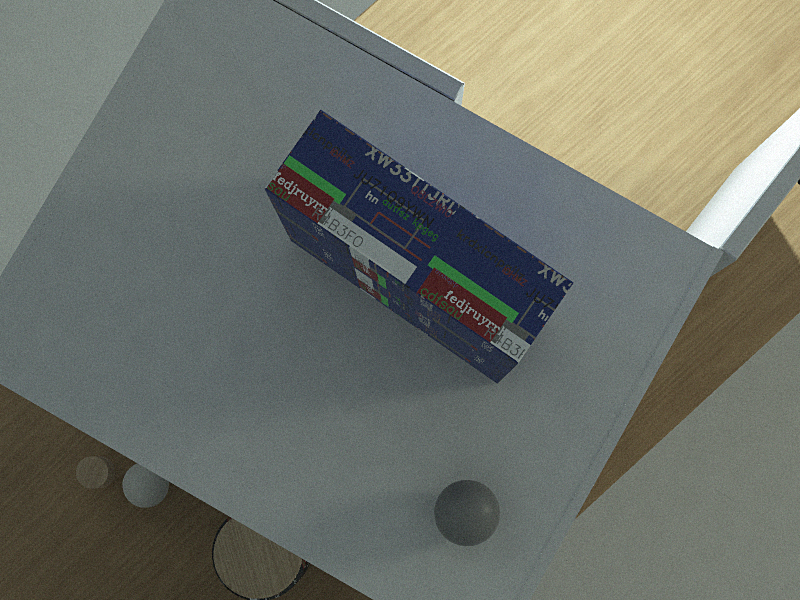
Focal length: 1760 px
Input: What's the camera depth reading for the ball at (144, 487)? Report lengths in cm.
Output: 171.1 cm.
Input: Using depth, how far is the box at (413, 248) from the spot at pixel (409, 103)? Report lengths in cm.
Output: 25.4 cm.
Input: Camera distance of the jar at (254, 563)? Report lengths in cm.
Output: 162.3 cm.
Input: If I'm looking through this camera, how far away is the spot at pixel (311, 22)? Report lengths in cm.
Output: 118.9 cm.
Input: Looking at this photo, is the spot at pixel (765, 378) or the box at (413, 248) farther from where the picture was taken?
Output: The spot at pixel (765, 378).
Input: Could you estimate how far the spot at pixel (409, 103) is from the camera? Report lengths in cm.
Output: 118.3 cm.
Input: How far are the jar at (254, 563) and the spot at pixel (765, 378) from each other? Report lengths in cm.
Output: 127.0 cm.
